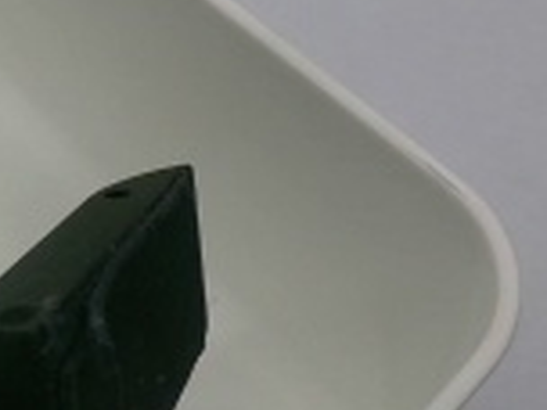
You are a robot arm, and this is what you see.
The camera sees the white tray at (196, 131) at a depth of 17.0 cm.
Of the spot at (55, 52) and the spot at (84, 249), the lower depth value goes to the spot at (84, 249).
The camera's distance to the spot at (314, 185) comes out to 14.4 cm.
The spot at (311, 354) has a depth from the camera of 19.2 cm.
Measured from the camera, the spot at (545, 37) is 27.1 cm away.
In the comparison between the spot at (16, 199) and the spot at (181, 44), the closer to the camera is the spot at (181, 44).
